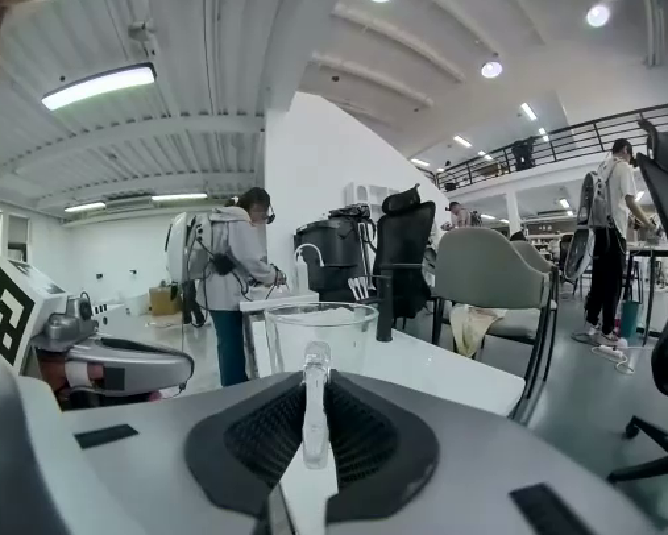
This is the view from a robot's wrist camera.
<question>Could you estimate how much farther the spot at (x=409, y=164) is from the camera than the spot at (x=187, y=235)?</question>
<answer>about 272 cm</answer>
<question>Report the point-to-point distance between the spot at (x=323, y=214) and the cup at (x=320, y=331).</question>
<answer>about 294 cm</answer>
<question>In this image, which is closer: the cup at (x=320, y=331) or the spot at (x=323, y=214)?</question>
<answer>the cup at (x=320, y=331)</answer>
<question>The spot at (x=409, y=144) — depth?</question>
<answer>about 650 cm</answer>
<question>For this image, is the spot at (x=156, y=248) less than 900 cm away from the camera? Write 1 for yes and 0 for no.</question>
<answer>1</answer>
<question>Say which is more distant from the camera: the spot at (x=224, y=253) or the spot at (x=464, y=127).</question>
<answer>the spot at (x=464, y=127)</answer>
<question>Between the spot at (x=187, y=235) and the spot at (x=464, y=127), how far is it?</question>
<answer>about 730 cm</answer>
